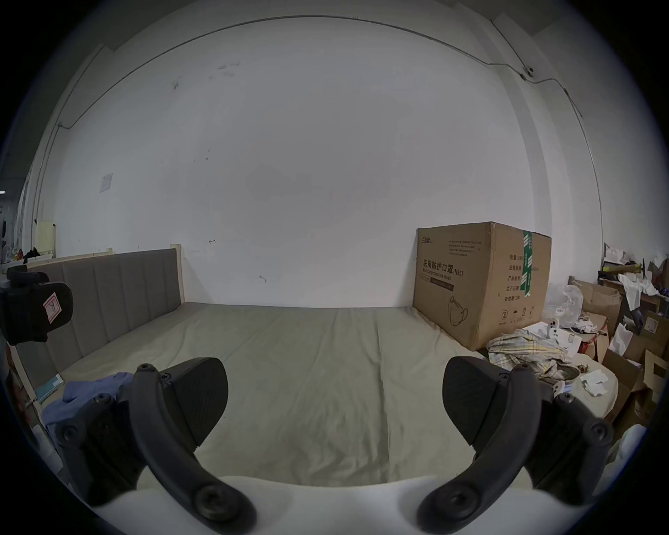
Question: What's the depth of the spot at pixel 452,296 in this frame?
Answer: Roughly 79.1 centimetres.

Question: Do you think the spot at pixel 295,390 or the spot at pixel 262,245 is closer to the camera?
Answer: The spot at pixel 295,390.

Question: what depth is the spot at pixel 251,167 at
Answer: Roughly 100.6 centimetres.

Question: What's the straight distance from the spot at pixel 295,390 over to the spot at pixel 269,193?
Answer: Roughly 99.0 centimetres.

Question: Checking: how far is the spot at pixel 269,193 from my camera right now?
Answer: Roughly 104.1 centimetres.

